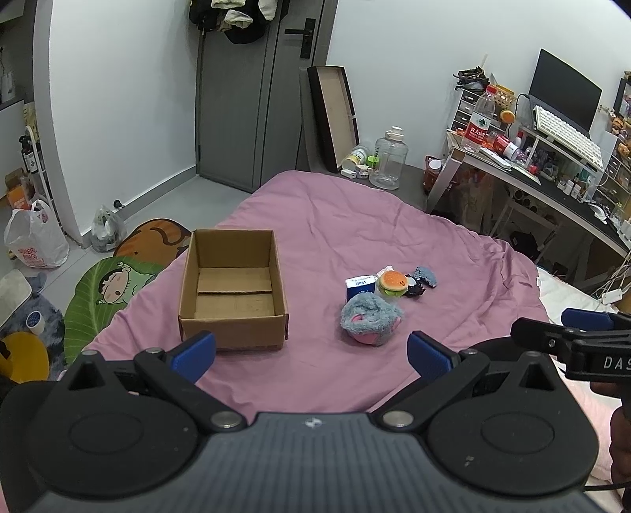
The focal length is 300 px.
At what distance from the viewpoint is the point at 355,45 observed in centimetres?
101.8

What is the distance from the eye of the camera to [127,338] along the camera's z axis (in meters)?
0.41

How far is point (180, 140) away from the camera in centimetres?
150.5

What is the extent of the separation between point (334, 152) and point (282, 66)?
0.62 meters

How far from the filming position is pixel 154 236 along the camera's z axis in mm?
1266

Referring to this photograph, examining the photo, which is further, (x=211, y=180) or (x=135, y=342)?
(x=211, y=180)

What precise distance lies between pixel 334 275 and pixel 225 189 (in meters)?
1.33

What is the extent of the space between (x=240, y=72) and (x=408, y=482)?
65.72 inches

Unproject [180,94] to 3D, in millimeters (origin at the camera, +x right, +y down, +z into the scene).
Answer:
(-738, -940, 1321)

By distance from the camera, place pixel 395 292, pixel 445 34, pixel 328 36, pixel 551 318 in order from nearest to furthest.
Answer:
pixel 395 292 → pixel 551 318 → pixel 445 34 → pixel 328 36

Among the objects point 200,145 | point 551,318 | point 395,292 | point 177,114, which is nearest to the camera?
point 395,292

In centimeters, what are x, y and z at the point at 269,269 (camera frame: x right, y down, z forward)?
(-8.4, 1.1, 56.4)

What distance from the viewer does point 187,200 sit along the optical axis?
155.2 centimetres

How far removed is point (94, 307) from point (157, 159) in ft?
2.97

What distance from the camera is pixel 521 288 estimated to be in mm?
638

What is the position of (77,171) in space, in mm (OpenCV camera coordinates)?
(-1042, -410, 948)

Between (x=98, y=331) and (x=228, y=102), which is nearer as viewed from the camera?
(x=98, y=331)

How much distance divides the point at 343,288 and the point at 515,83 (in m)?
1.12

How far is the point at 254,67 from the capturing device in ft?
4.06

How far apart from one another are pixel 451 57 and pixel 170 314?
1307 millimetres

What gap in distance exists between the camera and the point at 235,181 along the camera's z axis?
170.9 cm

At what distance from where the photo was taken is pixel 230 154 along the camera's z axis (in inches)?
63.63

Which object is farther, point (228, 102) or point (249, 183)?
point (249, 183)
